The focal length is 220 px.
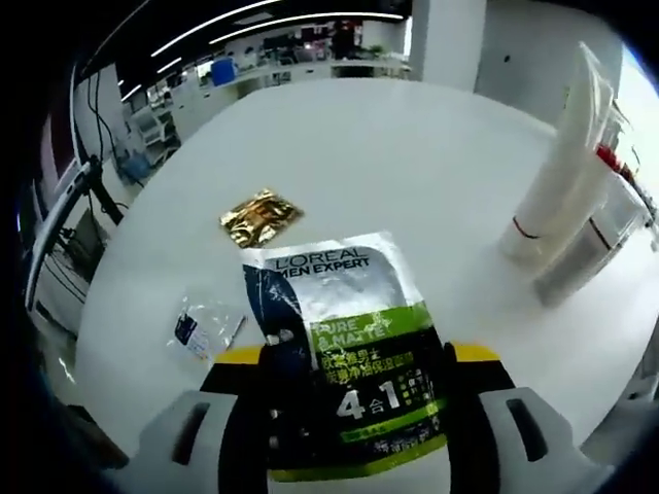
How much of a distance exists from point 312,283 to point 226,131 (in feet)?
1.453

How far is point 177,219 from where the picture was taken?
197 mm

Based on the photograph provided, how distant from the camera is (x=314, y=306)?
132 millimetres

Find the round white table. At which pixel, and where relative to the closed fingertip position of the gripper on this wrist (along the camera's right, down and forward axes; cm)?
[412, 144], offset (8.9, -20.7, 15.2)

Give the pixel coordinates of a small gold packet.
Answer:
[257, 216]

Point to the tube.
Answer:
(561, 175)

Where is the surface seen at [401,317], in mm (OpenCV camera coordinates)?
(30, 38, 126)

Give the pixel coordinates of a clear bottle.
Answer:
(587, 257)

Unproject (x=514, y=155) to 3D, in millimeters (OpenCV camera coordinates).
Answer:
(306, -185, 295)

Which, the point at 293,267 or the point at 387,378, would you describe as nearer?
the point at 387,378

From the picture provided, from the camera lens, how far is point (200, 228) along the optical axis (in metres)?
0.185

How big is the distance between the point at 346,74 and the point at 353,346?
3.241 meters

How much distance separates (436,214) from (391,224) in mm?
46

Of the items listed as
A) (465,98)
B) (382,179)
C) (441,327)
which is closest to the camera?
(441,327)

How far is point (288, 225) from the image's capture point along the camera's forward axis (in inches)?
7.17

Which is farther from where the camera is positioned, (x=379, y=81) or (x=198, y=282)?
(x=379, y=81)

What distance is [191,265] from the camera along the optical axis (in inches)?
6.25

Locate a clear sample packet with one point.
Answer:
(201, 329)

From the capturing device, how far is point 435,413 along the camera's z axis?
8.7cm

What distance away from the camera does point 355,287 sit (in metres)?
0.139

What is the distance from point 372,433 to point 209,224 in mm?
224

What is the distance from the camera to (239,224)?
0.607 ft
